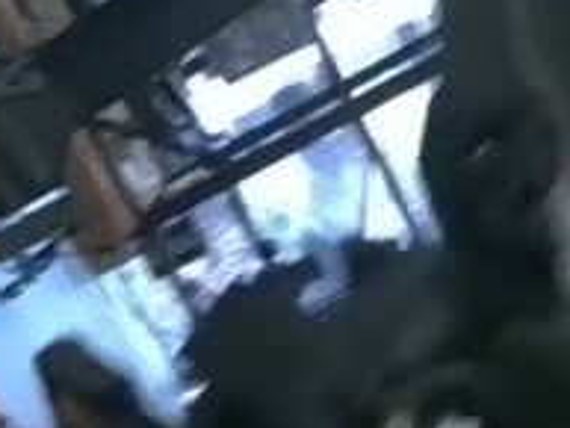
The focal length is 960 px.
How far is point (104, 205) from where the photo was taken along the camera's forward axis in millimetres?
1809

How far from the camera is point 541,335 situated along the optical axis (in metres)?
0.326

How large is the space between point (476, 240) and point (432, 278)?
2.1 centimetres

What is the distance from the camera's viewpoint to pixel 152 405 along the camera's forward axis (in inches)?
12.92

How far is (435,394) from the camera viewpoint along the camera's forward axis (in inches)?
12.89

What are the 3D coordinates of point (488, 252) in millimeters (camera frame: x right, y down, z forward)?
(72, 15, 352)

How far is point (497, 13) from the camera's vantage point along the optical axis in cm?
42.9

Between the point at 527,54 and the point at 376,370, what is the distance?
6.44 inches

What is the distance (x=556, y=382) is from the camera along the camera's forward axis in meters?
0.312

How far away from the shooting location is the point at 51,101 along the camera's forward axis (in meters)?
0.533

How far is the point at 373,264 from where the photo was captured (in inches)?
14.50

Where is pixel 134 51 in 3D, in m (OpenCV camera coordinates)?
(-0.085, -0.089, 0.538)

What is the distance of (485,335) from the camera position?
0.338 meters

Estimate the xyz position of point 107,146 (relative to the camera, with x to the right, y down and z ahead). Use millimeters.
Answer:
(-365, -136, 1957)
